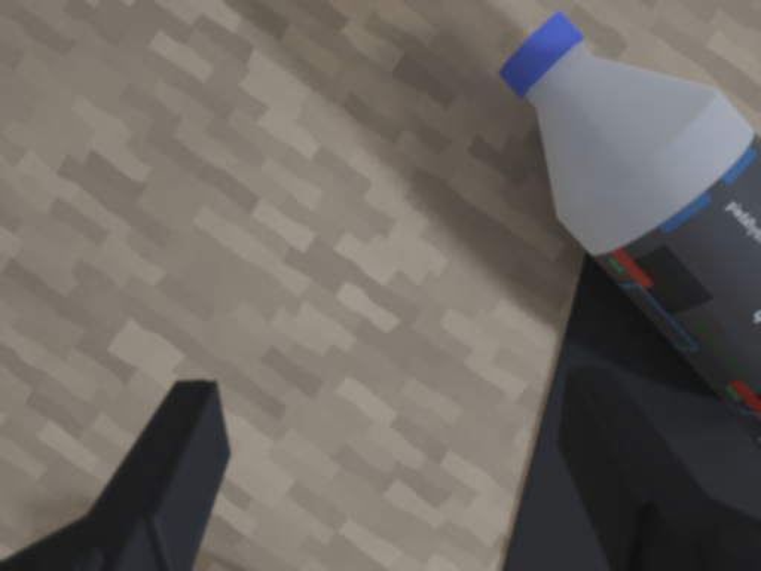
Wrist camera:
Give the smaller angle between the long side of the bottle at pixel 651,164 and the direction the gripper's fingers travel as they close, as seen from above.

49 deg

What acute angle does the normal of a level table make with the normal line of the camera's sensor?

3 deg

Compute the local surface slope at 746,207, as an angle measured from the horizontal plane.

2 deg

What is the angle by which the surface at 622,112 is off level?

31 deg

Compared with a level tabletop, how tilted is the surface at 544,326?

0 deg

